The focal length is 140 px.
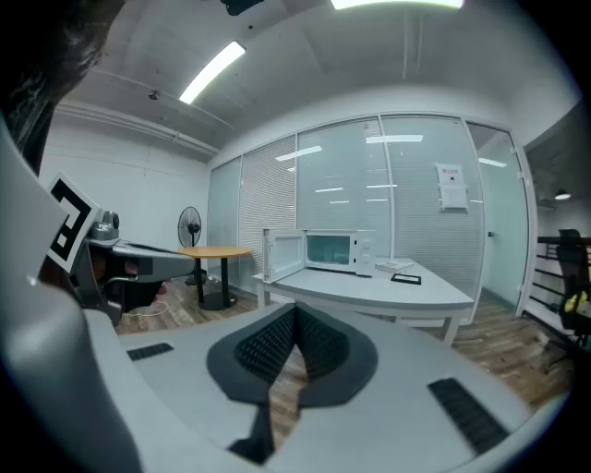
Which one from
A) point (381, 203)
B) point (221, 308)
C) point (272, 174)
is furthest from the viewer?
point (272, 174)

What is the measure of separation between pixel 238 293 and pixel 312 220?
1.652 meters

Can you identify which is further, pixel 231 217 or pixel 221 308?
pixel 231 217

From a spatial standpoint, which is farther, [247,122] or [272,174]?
[247,122]

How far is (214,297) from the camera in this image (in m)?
1.771

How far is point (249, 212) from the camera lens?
212.1 cm

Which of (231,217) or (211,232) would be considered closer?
(231,217)

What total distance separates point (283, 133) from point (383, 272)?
7.135ft

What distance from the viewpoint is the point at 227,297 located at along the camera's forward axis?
163.9 centimetres

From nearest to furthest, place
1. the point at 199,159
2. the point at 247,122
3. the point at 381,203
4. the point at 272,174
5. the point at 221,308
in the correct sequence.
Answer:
the point at 381,203
the point at 221,308
the point at 272,174
the point at 247,122
the point at 199,159

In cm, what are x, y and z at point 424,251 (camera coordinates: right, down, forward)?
(124.3, 16.1, 106.3)

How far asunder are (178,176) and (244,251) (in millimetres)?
2471

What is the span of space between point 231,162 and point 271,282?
2.685 metres

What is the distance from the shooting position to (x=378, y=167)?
1.256 m

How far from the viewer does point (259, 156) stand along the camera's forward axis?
2.034 metres

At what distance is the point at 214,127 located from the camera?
97.26 inches

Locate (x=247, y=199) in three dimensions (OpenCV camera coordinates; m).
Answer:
(-0.771, -0.582, 2.143)

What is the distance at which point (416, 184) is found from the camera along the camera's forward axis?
1.081m

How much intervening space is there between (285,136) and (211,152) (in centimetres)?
200.5

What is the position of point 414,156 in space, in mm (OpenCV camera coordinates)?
(1223, -813, 1069)

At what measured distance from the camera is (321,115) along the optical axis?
1531 millimetres

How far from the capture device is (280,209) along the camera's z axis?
183.8cm

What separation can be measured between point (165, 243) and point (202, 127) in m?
2.758
